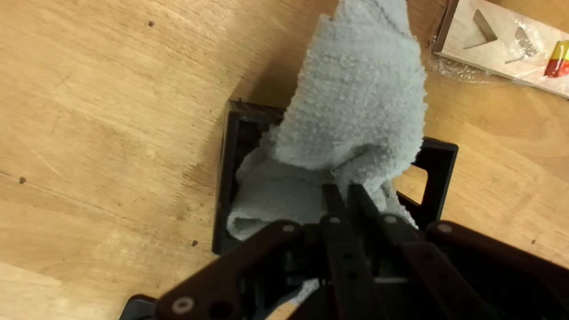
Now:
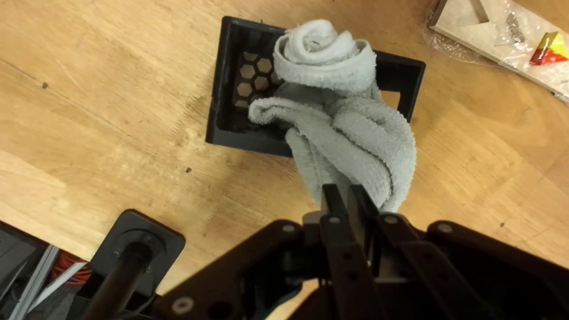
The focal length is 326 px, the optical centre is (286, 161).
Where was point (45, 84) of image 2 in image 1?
[22, 179]
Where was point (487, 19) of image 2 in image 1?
[495, 37]
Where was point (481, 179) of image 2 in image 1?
[506, 199]
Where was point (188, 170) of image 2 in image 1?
[194, 242]
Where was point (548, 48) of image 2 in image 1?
[563, 58]
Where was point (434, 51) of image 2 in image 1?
[441, 77]
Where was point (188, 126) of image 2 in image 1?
[188, 197]
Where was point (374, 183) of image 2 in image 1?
hidden
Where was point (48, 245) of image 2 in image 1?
hidden
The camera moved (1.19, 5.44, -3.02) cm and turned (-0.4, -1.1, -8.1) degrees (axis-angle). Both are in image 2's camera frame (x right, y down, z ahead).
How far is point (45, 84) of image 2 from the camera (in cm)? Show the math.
In image 1: (22, 179)
Lens distortion: small
Without the rotation = (22, 179) rotated by (0.4, 1.1, 8.1) degrees = (32, 140)
Disparity in y = 140 - 84 = 56 px
Pixels from centre = 140 - 161 = -21 px
Depth = (focal length * move down - pixels from centre * move ahead) / disparity = (326 * 5.44 - (-21) * (-3.02)) / 56 = (1773.44 - 63.42) / 56 = 1710.02 / 56 = 30.5 cm
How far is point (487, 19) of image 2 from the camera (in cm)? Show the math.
In image 1: (495, 37)
Lens distortion: small
Without the rotation = (495, 37) rotated by (0.4, 1.1, 8.1) degrees = (520, 64)
Disparity in y = 64 - 19 = 45 px
Pixels from centre = 64 - 161 = -97 px
Depth = (focal length * move down - pixels from centre * move ahead) / disparity = (326 * 5.44 - (-97) * (-3.02)) / 45 = (1773.44 - 292.94) / 45 = 1480.5 / 45 = 32.9 cm
